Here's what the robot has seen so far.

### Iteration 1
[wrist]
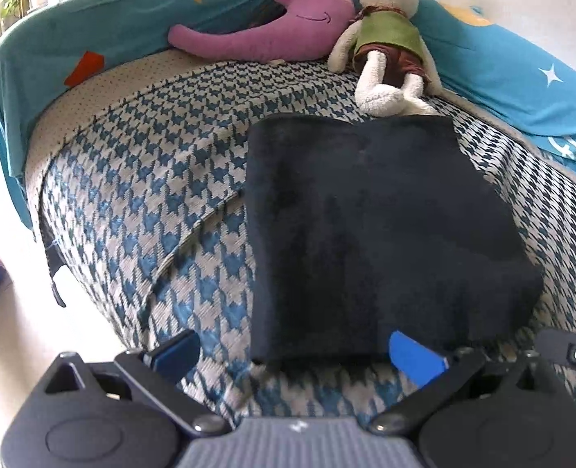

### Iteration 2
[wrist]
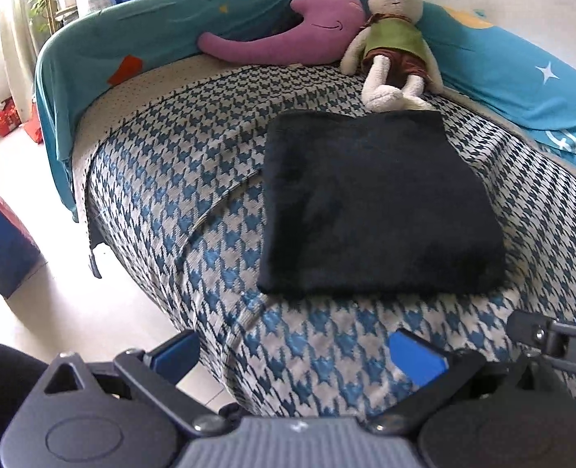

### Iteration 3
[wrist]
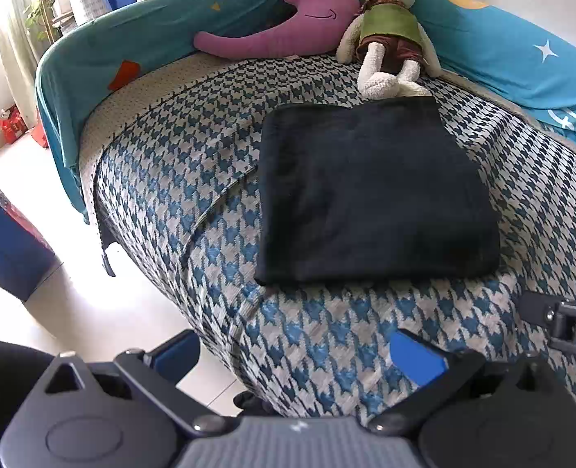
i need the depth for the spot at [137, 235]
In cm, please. Somewhere near 31.0 centimetres.
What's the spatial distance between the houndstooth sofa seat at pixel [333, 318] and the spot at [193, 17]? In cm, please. The distance is about 51.2 centimetres.
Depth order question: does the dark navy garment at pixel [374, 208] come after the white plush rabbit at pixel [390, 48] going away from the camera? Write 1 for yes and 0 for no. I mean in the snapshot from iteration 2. 0
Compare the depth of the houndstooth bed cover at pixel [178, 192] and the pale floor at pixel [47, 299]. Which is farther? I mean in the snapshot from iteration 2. That would be the pale floor.
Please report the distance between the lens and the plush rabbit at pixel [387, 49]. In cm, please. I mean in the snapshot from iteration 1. I'd estimate 35.7 centimetres.
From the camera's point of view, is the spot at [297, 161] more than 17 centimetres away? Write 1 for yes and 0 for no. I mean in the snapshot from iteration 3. 1
